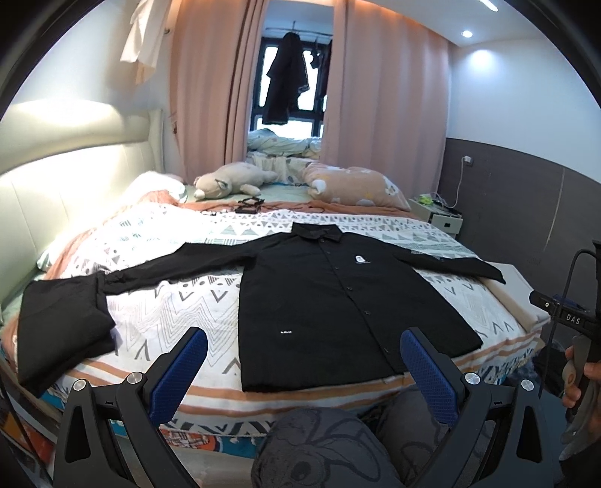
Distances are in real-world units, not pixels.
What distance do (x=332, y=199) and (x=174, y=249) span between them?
3.020 feet

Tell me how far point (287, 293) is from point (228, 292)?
132mm

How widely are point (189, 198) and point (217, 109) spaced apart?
2.579ft

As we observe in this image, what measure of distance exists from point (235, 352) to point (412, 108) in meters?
2.284

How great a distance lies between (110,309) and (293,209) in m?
0.956

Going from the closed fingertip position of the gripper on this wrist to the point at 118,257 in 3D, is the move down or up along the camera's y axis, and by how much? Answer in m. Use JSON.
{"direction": "up", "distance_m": 0.044}

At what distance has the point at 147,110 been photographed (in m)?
1.165

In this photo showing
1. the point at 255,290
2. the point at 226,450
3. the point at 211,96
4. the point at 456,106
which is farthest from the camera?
the point at 456,106

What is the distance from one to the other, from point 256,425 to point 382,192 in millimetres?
1392

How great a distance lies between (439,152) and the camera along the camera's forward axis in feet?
5.995

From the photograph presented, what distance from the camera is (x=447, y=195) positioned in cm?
191.8

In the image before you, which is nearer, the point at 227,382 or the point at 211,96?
the point at 227,382

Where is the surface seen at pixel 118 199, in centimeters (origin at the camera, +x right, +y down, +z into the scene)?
(-102.0, -33.8, 93.9)

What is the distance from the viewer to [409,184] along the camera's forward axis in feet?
6.286

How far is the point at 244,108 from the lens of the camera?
4.681 feet

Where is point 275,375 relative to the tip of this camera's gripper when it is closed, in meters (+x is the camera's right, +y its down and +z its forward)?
(-0.037, 0.130, 0.168)

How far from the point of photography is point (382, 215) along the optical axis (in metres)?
1.204

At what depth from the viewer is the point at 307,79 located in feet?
5.821

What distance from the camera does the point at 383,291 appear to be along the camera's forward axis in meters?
0.542

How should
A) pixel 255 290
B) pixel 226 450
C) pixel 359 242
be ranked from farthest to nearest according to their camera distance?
pixel 359 242 → pixel 255 290 → pixel 226 450

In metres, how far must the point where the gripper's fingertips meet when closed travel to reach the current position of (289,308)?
0.328

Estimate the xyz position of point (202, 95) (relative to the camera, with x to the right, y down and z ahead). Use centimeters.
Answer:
(-76.9, -127.7, 130.8)

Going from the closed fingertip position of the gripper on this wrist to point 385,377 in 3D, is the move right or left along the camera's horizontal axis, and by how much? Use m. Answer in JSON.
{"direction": "right", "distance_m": 0.135}

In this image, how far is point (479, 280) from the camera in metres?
0.638

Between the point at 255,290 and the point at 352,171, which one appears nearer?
the point at 255,290

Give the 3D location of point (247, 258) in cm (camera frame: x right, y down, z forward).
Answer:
(-14.7, -0.5, 60.9)
